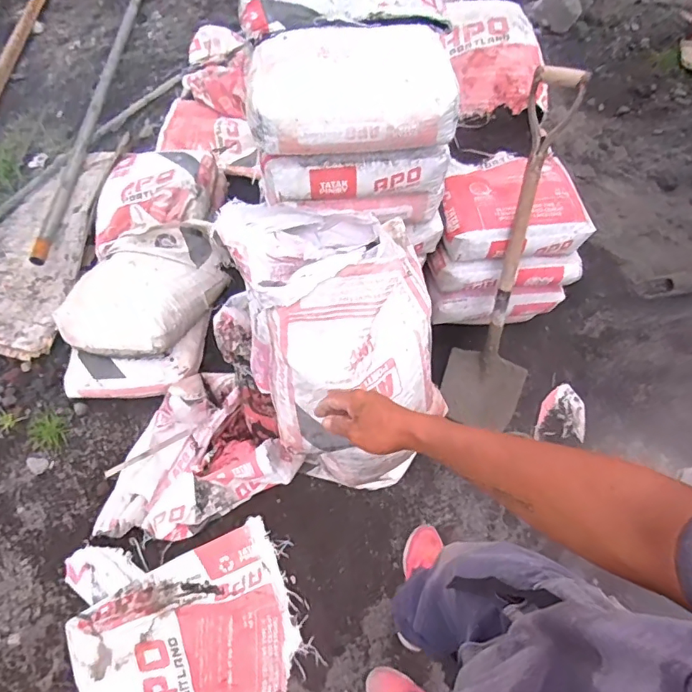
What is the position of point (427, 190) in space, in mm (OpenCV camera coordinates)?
(171, -324, 1019)

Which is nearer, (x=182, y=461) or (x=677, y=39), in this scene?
(x=182, y=461)

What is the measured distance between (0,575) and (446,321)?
4.290ft

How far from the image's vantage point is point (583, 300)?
4.789 feet

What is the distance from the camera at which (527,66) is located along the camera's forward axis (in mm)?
1226

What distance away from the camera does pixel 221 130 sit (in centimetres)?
176.1

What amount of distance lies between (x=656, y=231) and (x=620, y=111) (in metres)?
0.561

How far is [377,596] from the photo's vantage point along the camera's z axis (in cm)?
118.8

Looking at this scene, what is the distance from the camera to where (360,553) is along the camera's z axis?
4.055 feet

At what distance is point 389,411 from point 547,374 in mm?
974

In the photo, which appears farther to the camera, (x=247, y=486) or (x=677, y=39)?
(x=677, y=39)

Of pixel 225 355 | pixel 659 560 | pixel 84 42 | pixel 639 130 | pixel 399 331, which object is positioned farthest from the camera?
pixel 84 42

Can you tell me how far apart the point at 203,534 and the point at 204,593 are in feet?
0.461

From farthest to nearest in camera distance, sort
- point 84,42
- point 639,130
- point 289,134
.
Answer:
point 84,42 > point 639,130 > point 289,134

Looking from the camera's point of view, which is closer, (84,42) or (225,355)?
(225,355)

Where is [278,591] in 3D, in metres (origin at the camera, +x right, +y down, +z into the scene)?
(-0.161, 0.588, 1.174)

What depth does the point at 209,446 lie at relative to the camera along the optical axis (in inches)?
53.04

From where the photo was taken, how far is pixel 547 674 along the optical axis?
346 mm

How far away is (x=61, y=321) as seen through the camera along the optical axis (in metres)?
1.368

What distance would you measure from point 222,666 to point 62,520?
0.571 metres

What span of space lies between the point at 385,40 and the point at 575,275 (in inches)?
28.60

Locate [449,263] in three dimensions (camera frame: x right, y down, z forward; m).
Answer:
(0.256, -0.205, 1.214)

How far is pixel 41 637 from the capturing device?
117.6 centimetres
